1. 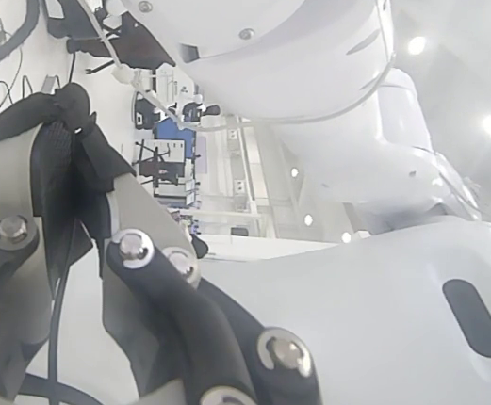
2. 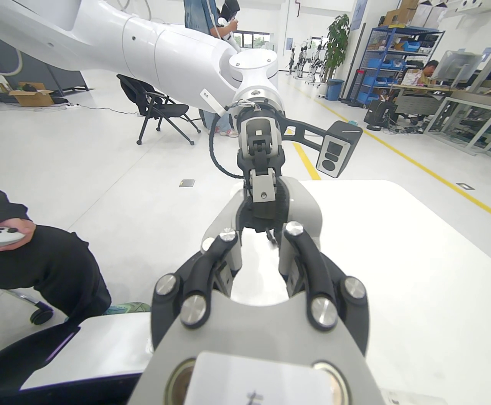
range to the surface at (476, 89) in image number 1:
215.7 inches
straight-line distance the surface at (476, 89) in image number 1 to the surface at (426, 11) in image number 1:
41.1 inches
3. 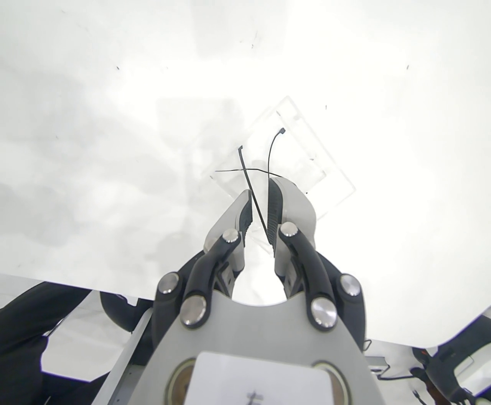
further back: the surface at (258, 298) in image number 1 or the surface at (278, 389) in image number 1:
The surface at (258, 298) in image number 1
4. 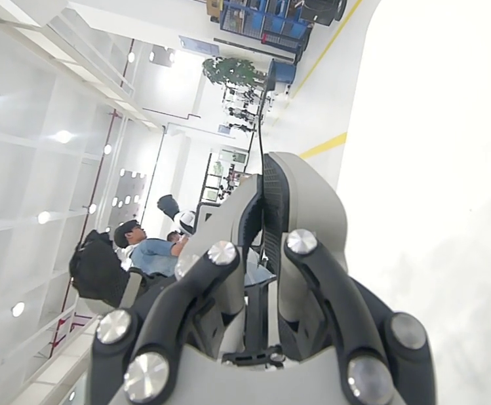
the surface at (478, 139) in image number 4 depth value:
9.2 inches
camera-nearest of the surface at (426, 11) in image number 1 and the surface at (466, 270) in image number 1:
The surface at (466, 270) in image number 1
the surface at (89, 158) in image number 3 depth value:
5.7 inches
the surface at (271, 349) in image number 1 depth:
3.3 inches
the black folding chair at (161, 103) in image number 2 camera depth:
83.6 inches
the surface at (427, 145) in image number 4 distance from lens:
11.8 inches
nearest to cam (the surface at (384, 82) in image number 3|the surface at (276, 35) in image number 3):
The surface at (276, 35) in image number 3
